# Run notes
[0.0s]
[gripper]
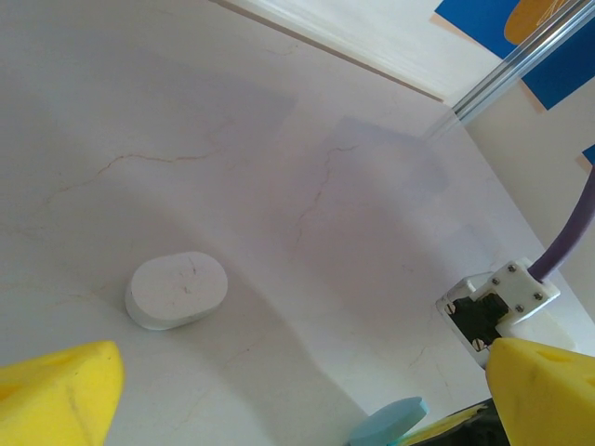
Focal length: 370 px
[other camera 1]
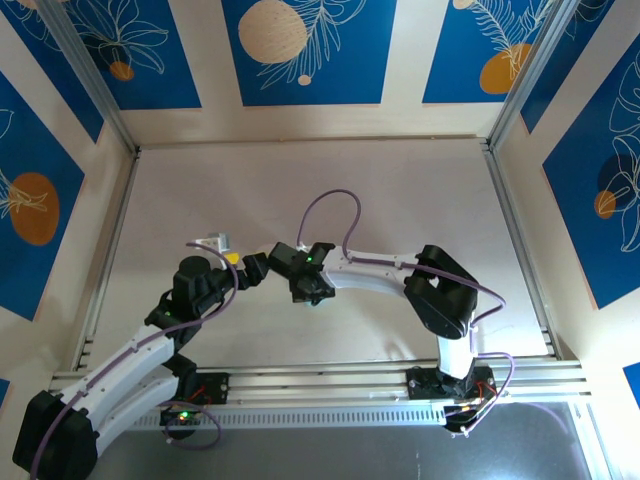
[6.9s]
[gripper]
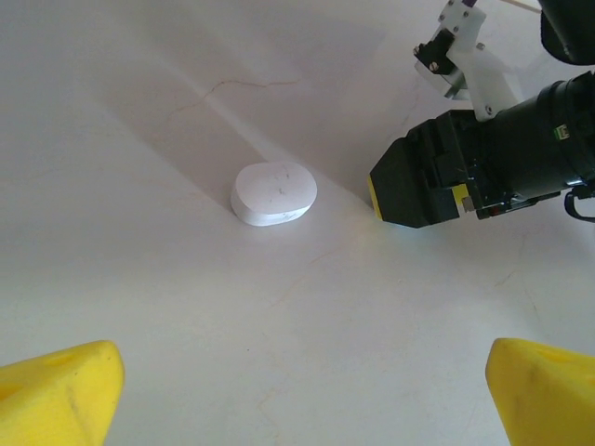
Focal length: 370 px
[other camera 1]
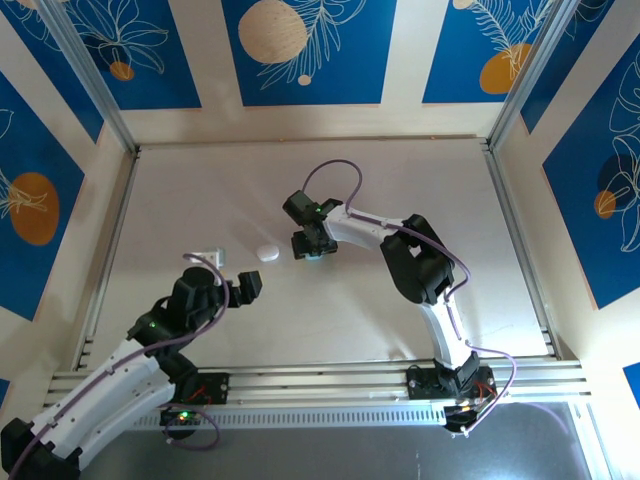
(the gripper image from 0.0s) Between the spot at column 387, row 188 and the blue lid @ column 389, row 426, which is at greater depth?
It's the spot at column 387, row 188.
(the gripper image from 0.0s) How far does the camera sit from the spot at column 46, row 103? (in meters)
Approximately 0.261 m.
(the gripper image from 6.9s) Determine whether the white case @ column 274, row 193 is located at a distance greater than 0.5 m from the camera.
No.
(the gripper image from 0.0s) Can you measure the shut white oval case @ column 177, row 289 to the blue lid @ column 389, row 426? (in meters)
Roughly 0.148 m.
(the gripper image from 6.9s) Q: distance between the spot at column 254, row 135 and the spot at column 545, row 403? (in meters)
Just about 0.256 m.
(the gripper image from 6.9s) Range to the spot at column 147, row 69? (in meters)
Roughly 0.280 m from the viewpoint.
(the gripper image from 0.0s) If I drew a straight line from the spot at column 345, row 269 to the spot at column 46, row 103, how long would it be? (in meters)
About 0.270 m, straight-line.
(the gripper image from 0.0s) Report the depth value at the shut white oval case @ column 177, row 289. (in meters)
Approximately 0.210 m.
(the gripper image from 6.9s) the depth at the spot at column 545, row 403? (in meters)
Approximately 0.073 m.
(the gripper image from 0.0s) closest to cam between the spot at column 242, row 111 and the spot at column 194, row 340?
The spot at column 194, row 340 is nearer the lens.
